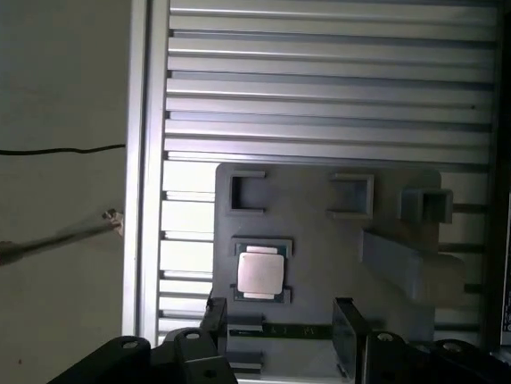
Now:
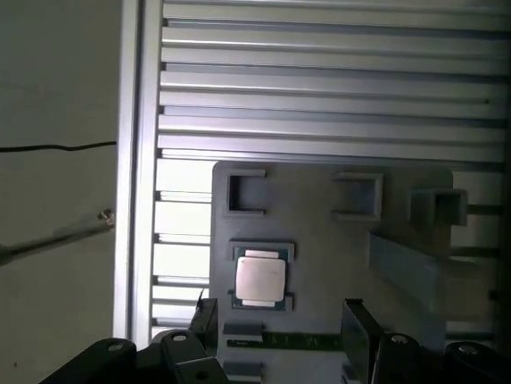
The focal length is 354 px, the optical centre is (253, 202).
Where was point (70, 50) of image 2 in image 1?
[74, 53]
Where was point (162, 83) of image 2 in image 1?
[169, 90]
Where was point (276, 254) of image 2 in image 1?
[275, 250]
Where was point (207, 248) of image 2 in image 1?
[210, 245]
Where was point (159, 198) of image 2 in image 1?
[165, 198]
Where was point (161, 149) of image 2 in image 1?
[168, 152]
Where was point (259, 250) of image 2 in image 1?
[260, 246]
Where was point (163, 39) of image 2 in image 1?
[169, 49]
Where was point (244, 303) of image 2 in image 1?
[245, 295]
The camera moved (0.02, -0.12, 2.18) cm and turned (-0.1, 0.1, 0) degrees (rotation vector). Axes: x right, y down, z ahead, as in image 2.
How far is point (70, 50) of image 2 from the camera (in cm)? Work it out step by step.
Match in image 1: (74, 53)
Lens distortion: small
Without the rotation = (74, 53) rotated by (0.1, -0.1, 0) degrees = (73, 52)
Shift in x = 73 - 70 = 3 px, too small to triangulate
Depth ≈ 115.3 cm
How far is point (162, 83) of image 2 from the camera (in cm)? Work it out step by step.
Match in image 1: (169, 90)
Lens distortion: small
Without the rotation = (169, 90) rotated by (0.1, -0.1, 0) degrees = (168, 89)
Shift in x = 168 - 162 = 6 px, too small to triangulate
Depth ≈ 32.3 cm
